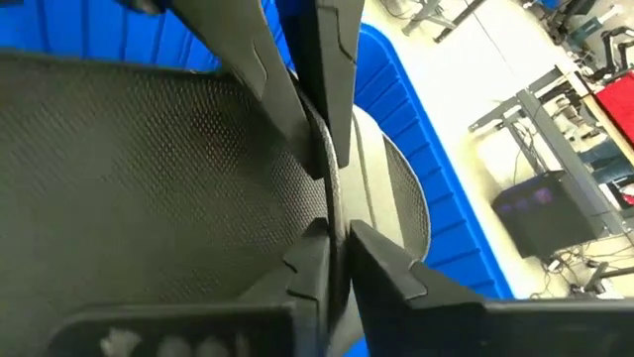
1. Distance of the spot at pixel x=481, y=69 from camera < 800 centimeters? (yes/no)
Yes
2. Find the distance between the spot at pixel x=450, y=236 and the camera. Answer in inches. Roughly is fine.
14 inches
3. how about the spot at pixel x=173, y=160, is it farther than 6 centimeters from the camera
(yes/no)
Yes
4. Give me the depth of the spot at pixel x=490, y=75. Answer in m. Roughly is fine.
3.89 meters
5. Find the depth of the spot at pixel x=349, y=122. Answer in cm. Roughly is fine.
11 centimeters
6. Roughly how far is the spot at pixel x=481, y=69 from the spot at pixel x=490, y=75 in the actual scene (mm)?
152 millimeters
